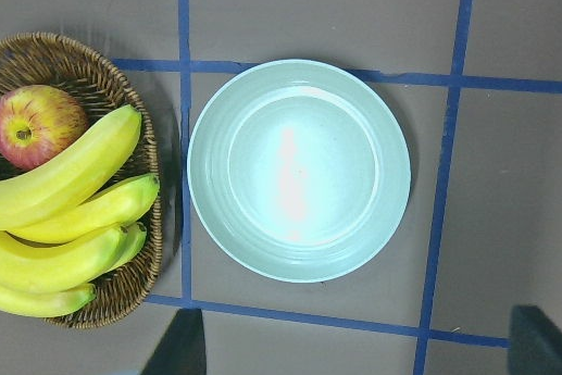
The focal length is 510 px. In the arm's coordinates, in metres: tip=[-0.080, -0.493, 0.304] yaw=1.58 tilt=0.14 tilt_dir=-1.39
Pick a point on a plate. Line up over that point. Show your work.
Plate: at (300, 160)
Spot straight below the gripper: (384, 163)
Offset right in the picture ≈ -0.074 m
Offset up in the picture ≈ 0.002 m
Picture right, in the arm's axes = (cos(yaw), sin(yaw)) = (cos(1.58), sin(1.58)) = (-0.009, 1.000)
Picture up, in the arm's axes = (-sin(yaw), cos(yaw)) = (-1.000, -0.009)
Move = offset right · picture right + offset up · picture up = -0.074 · (-0.009, 1.000) + 0.002 · (-1.000, -0.009) = (-0.001, -0.074) m
New position = tip + move = (-0.080, -0.493) + (-0.001, -0.074) = (-0.081, -0.567) m
Distance to move = √((-0.001)² + (-0.074)²) = 0.074 m
Lined up before the move (within 0.02 m)? 0.074 ≥ 0.02, so no
